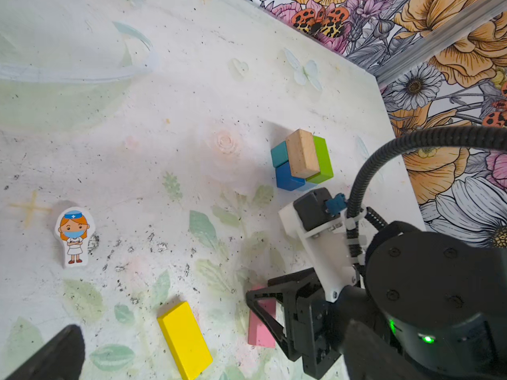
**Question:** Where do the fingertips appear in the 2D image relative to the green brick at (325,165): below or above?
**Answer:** Below

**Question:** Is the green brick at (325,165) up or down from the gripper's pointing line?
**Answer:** down

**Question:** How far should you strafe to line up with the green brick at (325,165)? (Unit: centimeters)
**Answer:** right: 16.7

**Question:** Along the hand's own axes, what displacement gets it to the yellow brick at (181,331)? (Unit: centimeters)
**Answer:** left: 3.1, down: 14.4, forward: 11.2

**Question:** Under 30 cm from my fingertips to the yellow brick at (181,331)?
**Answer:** Yep

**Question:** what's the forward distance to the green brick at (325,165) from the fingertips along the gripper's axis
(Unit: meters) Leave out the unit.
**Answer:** 0.307

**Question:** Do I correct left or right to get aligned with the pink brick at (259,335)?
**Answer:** right

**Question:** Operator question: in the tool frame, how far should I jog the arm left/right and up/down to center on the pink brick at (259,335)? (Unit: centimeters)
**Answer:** right: 5.0, down: 18.4

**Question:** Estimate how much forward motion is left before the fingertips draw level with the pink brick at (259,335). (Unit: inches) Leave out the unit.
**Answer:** 5.4

